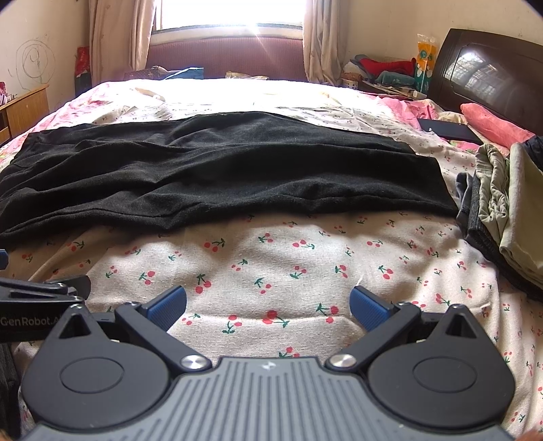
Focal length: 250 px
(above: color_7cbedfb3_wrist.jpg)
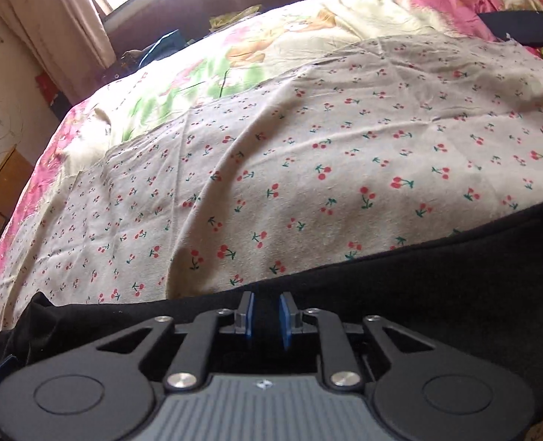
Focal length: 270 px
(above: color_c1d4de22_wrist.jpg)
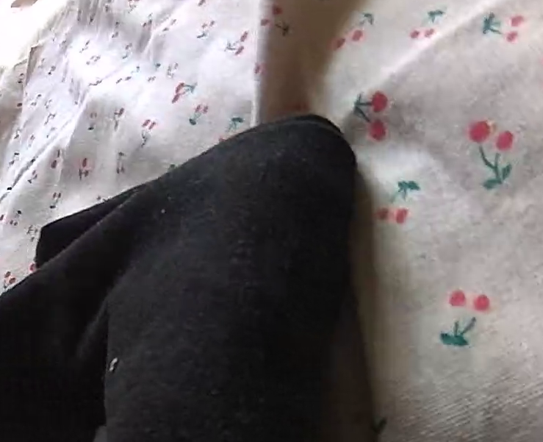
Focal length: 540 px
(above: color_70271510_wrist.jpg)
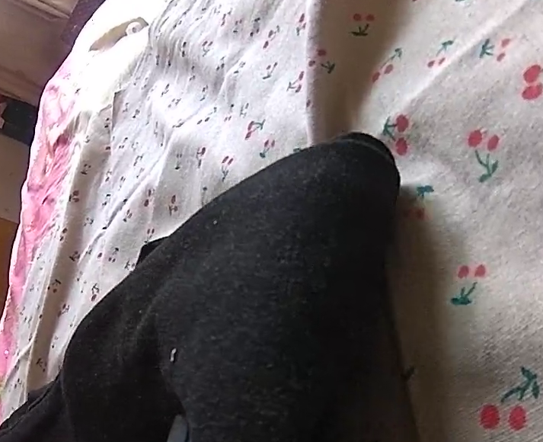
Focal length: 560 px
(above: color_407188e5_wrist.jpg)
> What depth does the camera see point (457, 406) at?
0.128 metres
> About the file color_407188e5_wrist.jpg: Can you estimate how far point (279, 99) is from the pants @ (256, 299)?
0.176 metres
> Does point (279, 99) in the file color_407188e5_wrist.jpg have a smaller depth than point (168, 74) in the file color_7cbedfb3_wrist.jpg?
Yes
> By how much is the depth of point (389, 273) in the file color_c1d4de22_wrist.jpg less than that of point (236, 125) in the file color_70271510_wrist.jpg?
0.043 metres
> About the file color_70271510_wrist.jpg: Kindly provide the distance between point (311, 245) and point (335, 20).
0.093 metres
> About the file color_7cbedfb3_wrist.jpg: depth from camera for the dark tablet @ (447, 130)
0.637 metres
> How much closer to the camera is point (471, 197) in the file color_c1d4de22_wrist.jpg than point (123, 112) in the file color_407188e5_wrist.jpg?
0.363 metres
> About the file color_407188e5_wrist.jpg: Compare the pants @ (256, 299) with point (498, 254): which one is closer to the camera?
The pants @ (256, 299)
